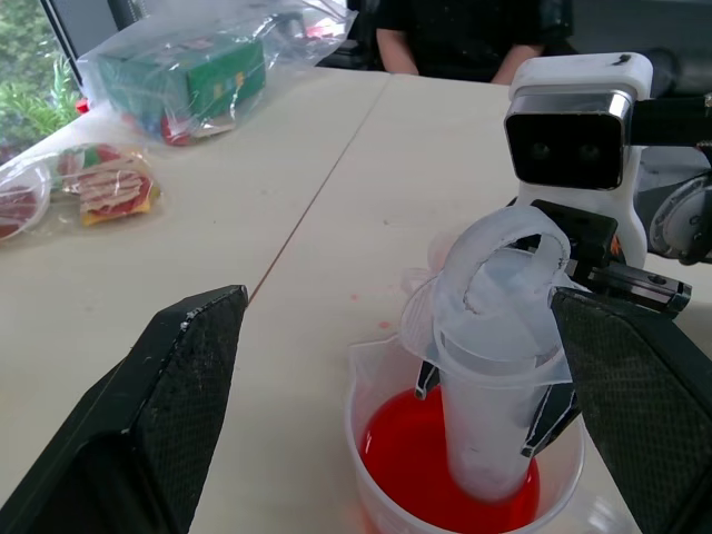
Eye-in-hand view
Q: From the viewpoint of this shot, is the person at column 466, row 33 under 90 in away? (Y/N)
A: Y
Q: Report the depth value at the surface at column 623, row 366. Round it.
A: 3 in
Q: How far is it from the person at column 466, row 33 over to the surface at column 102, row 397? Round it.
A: 45 in
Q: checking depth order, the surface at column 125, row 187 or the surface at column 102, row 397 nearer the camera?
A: The surface at column 102, row 397
